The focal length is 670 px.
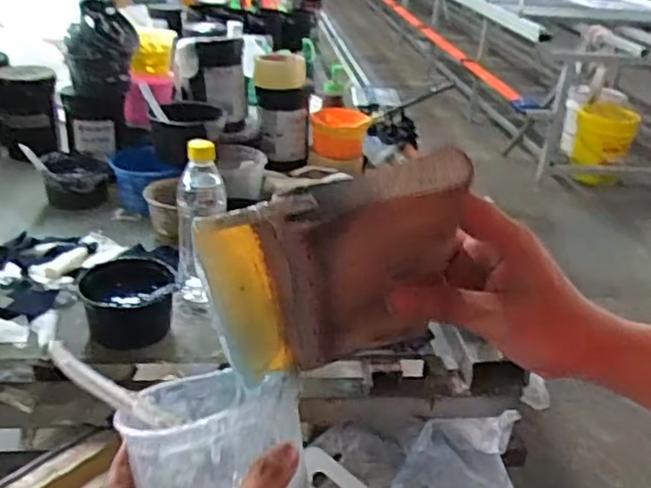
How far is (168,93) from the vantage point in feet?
3.839

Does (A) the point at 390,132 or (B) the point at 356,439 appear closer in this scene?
(B) the point at 356,439

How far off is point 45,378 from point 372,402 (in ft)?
1.253

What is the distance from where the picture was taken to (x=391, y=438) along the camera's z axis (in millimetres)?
819

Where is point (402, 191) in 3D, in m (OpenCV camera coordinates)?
(0.033, -0.022, 0.286)

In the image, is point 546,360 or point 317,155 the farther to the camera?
point 317,155

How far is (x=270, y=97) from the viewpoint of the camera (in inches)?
48.23

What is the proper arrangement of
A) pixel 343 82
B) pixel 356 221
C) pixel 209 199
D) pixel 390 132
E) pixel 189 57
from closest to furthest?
pixel 356 221, pixel 209 199, pixel 189 57, pixel 390 132, pixel 343 82

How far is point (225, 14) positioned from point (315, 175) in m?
0.873

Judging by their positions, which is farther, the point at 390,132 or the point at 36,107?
the point at 390,132

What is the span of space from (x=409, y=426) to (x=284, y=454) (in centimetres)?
48.5

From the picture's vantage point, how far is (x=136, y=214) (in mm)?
1060

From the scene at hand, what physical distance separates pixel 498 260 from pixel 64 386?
575 mm

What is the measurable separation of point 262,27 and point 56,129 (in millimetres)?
765

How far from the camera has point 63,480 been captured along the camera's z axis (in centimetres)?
72.8

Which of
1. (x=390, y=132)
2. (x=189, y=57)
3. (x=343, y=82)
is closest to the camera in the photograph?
(x=189, y=57)

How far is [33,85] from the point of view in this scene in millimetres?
1187

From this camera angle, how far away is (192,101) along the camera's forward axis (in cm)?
113.5

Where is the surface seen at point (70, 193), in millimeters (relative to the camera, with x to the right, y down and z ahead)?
(-404, -80, 1058)

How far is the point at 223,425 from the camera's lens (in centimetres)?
34.7

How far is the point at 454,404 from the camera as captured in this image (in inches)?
32.48

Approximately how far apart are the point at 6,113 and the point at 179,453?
0.985m

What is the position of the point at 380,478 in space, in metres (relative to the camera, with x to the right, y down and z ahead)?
(0.063, 0.272, 0.771)
